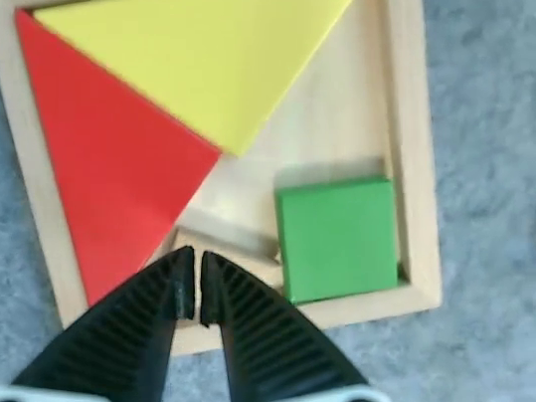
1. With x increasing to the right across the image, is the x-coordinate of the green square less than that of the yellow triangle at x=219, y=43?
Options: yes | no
no
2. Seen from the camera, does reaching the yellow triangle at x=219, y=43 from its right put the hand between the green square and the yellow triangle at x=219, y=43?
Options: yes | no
yes
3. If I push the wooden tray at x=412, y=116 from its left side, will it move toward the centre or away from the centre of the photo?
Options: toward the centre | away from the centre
away from the centre
